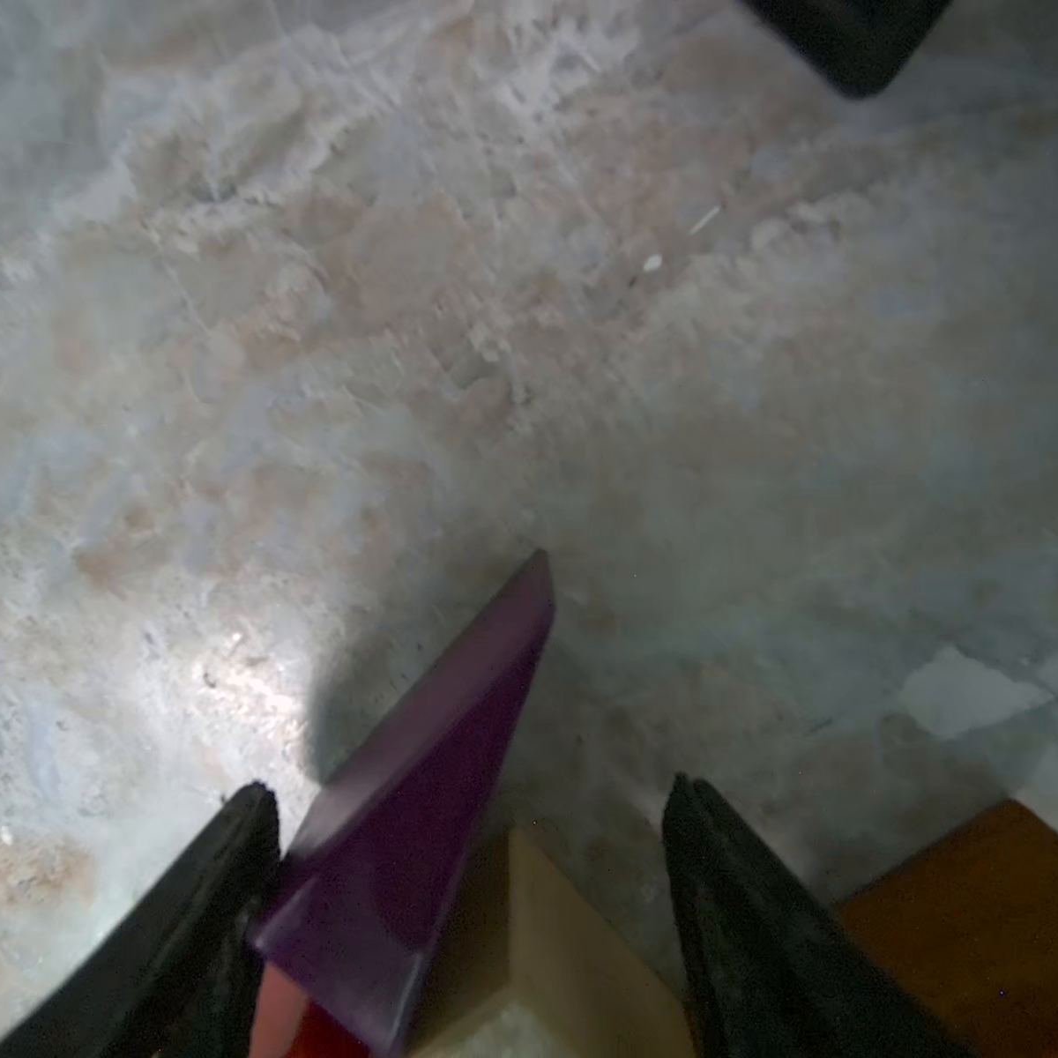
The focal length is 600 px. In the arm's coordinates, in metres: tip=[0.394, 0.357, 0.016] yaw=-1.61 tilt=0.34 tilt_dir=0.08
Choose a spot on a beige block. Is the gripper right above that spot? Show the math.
Beige block: at (561, 942)
Where the gripper would land: (464, 862)
Gap right in the picture: about 0.015 m
Gap up in the picture: about -0.006 m
Picture right, in the arm's axes = (cos(yaw), sin(yaw)) = (cos(-1.61), sin(-1.61)) = (-0.039, -0.999)
Picture up, in the arm's axes = (-sin(yaw), cos(yaw)) = (0.999, -0.039)
Move = gap right * picture right + gap up * picture up = 0.015 * (-0.039, -0.999) + (-0.006) * (0.999, -0.039) = (-0.007, -0.015) m
New position = tip + move = (0.394, 0.357) + (-0.007, -0.015) = (0.387, 0.342) m
Length of the move = sqrt((-0.007)^2 + (-0.015)^2) = 0.017 m
Lined up (within 0.02 m)? 0.017 < 0.02, so yes
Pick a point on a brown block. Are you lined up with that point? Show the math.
Brown block: at (1010, 915)
Where the gripper would land: (464, 862)
Gap right in the picture: about 0.079 m
Gap up in the picture: about -0.001 m
Picture right, in the arm's axes = (cos(yaw), sin(yaw)) = (cos(-1.61), sin(-1.61)) = (-0.039, -0.999)
Picture up, in the arm's axes = (-sin(yaw), cos(yaw)) = (0.999, -0.039)
Move = gap right * picture right + gap up * picture up = 0.079 * (-0.039, -0.999) + (-0.001) * (0.999, -0.039) = (-0.004, -0.079) m
New position = tip + move = (0.394, 0.357) + (-0.004, -0.079) = (0.390, 0.278) m
Length of the move = sqrt((-0.004)^2 + (-0.079)^2) = 0.079 m
Lined up (within 0.02 m)? 0.079 >= 0.02, so no
